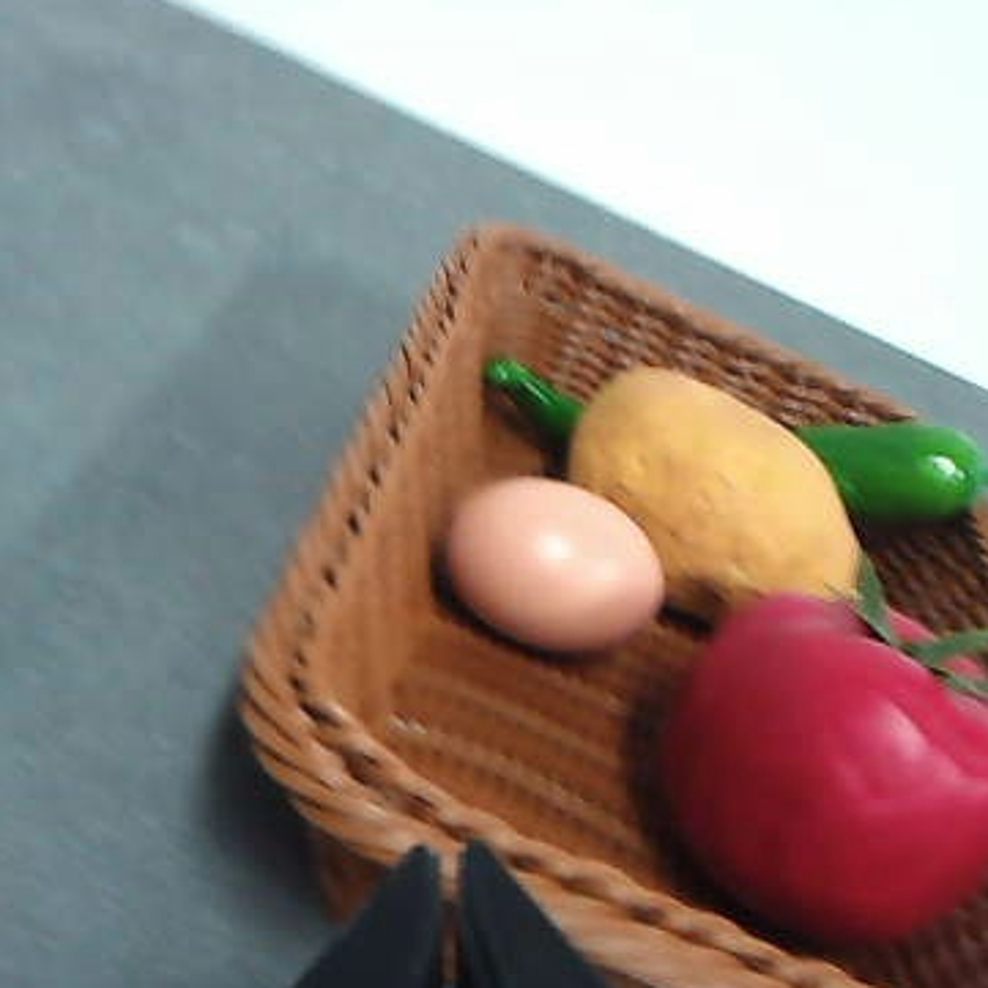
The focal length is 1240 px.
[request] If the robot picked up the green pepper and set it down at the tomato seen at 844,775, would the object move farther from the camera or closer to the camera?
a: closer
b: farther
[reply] a: closer
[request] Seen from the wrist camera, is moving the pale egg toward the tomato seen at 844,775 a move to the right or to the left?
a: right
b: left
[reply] a: right
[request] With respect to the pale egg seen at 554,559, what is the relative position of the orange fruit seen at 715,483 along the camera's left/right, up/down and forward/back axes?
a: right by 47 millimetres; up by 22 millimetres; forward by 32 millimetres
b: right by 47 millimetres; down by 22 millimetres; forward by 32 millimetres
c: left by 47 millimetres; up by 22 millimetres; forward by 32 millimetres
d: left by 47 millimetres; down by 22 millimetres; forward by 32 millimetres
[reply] a: right by 47 millimetres; up by 22 millimetres; forward by 32 millimetres
